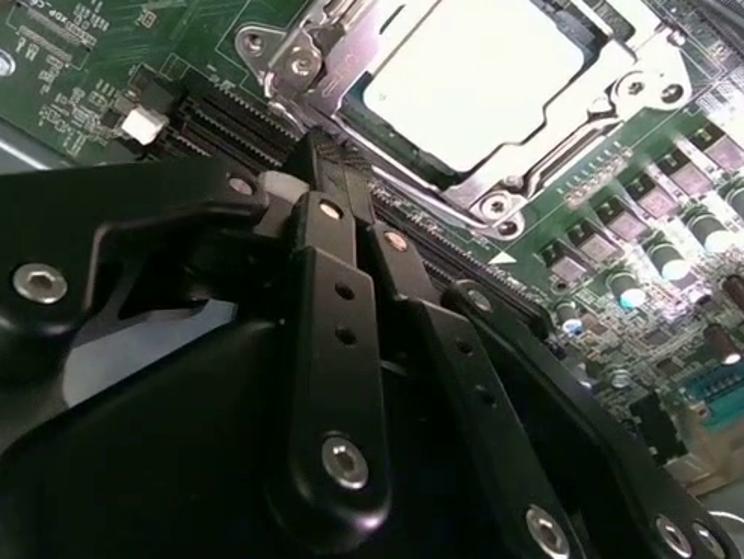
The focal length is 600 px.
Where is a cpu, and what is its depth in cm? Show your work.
Location: (476, 61)
Endpoints: (418, 145), (536, 6)
Size in pixels = √((536 - 418)² + (145 - 6)²) = 182 px
True size ≈ 4.3 cm
Depth = focal length · true size / size in pixels = 600 · 4.3 / 182 = 14.2 cm
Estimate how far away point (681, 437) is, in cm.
20.4
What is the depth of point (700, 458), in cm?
20.1
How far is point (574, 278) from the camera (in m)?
0.182
